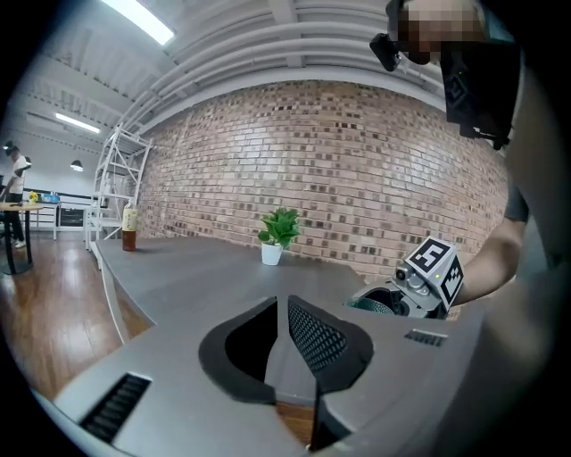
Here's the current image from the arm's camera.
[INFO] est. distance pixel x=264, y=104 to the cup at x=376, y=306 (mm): 1514
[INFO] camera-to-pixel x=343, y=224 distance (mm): 836
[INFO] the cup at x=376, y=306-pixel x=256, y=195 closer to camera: cup at x=376, y=306
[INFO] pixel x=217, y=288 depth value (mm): 333
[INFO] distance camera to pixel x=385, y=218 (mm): 773
